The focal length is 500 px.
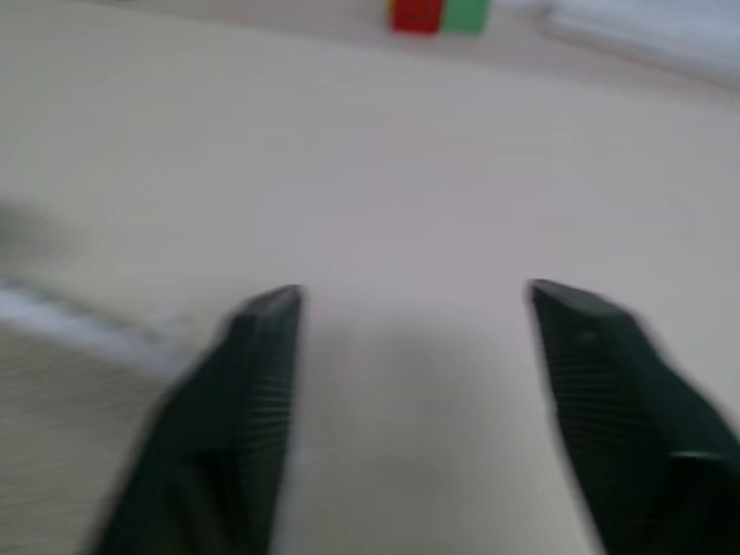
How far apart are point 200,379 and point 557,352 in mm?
60

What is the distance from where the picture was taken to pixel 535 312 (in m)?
0.099

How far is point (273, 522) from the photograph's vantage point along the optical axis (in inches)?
2.88

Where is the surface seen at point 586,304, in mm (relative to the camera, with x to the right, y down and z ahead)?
(36, 4, 84)

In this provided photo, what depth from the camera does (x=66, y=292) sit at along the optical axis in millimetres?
168

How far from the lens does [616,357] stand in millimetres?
69

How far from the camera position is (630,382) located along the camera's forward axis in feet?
0.218

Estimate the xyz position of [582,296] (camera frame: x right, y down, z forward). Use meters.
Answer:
(0.038, 0.003, 0.089)

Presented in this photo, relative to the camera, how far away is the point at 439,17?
0.424m

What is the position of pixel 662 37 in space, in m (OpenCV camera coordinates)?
(0.249, -0.205, 0.422)

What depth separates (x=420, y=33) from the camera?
1.377 feet

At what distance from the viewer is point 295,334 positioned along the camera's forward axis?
0.293 ft

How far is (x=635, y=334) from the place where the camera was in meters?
0.073
